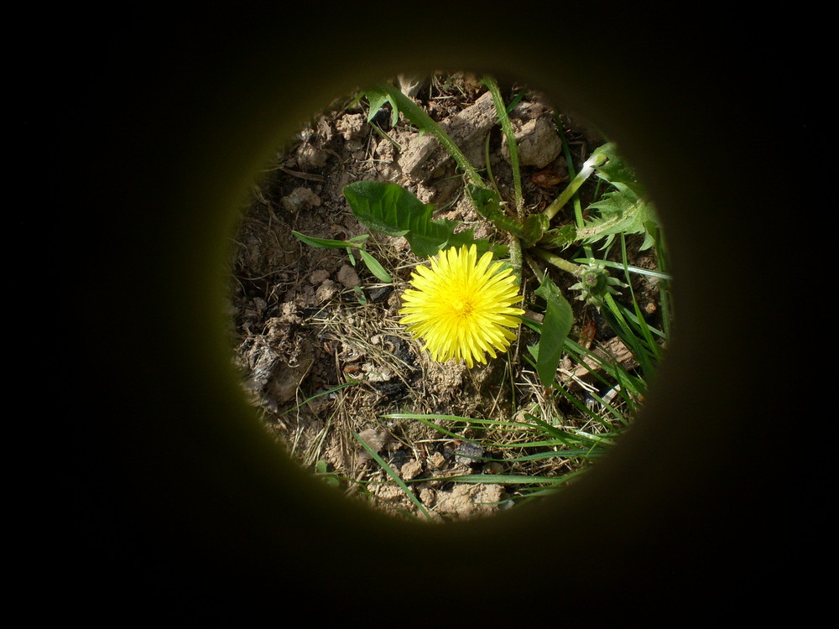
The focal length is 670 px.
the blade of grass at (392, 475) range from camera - 9.5 inches
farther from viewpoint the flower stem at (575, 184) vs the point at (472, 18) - the flower stem at (575, 184)
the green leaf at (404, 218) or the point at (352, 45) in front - the point at (352, 45)
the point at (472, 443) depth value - 9.6 inches
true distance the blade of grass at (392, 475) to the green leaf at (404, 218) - 3.7 inches
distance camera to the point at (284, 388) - 9.9 inches
